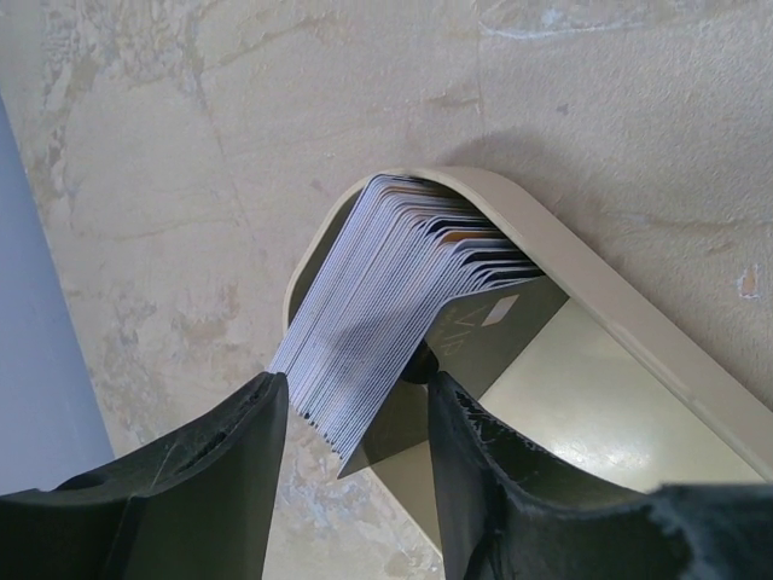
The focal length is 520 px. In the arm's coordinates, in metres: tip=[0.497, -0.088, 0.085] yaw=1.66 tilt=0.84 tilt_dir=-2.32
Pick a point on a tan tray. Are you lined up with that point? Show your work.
Tan tray: at (619, 395)
Going straight down, the gripper lands at: (367, 377)
Offset right in the picture ≈ 0.057 m
Offset up in the picture ≈ -0.012 m
Picture right, in the arm's axes = (cos(yaw), sin(yaw)) = (cos(1.66), sin(1.66)) = (-0.089, 0.996)
Picture up, in the arm's axes = (-sin(yaw), cos(yaw)) = (-0.996, -0.089)
Move = offset right × picture right + offset up × picture up = 0.057 × (-0.089, 0.996) + (-0.012) × (-0.996, -0.089) = (0.007, 0.058) m
New position = tip + move = (0.497, -0.088) + (0.007, 0.058) = (0.504, -0.030) m
Length of the move = √(0.007² + 0.058²) = 0.058 m
Lined up (within 0.02 m)? 0.058 ≥ 0.02, so no
